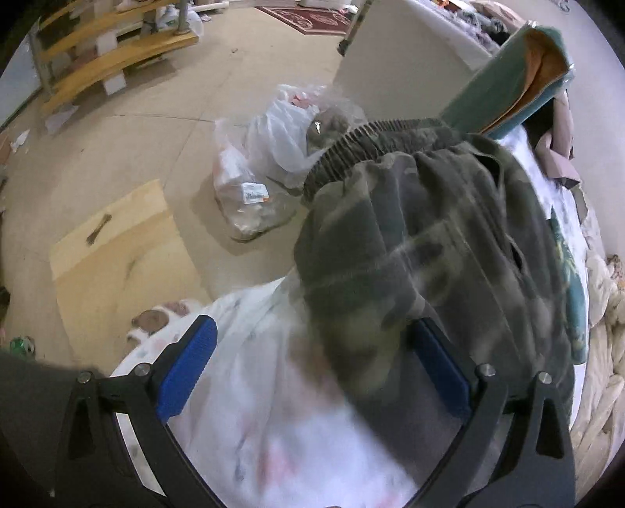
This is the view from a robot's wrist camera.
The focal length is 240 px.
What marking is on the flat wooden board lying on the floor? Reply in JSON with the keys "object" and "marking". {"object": "wooden board", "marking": "dark knot"}
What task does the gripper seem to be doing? Handling or sorting clothes
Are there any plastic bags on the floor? Yes, there are.
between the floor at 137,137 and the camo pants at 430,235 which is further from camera Of the floor at 137,137 and the camo pants at 430,235, the camera is farther from the floor.
